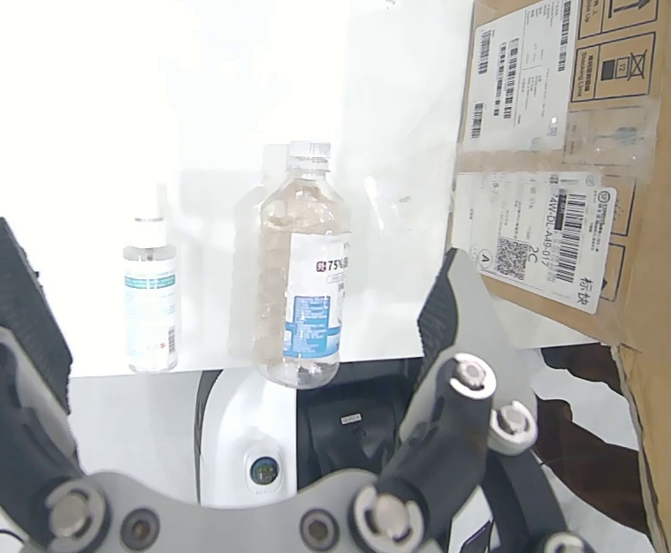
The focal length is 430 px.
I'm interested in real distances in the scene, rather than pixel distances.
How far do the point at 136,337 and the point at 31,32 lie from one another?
0.230 m

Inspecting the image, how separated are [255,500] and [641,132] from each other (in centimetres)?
70.1

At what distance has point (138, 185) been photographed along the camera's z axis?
290mm

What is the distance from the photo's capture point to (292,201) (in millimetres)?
301

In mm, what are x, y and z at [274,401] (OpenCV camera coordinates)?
(-100, 207, 717)

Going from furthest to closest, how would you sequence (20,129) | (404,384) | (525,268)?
(404,384) → (525,268) → (20,129)

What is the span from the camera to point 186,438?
3.339ft

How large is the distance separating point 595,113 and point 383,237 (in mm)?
171

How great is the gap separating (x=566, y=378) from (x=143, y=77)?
4.994 feet

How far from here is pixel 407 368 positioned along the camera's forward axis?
918mm

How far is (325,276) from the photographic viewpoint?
30.3 centimetres

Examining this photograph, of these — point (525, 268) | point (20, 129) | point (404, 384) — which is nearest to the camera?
point (20, 129)

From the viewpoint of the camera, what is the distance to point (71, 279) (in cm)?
29.1

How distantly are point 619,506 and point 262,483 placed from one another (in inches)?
29.01

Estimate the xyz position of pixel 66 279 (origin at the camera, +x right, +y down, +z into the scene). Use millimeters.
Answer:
(-203, 5, 289)

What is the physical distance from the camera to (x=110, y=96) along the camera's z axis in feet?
0.875

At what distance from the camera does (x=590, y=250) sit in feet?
0.930

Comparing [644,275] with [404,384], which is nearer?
[644,275]

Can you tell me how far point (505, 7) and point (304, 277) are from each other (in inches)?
9.97

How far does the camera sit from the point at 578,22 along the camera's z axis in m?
0.274

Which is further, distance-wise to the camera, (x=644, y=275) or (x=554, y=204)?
(x=554, y=204)

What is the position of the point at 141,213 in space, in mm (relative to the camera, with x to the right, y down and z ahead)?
(-137, -44, 280)

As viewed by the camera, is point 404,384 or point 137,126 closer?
point 137,126
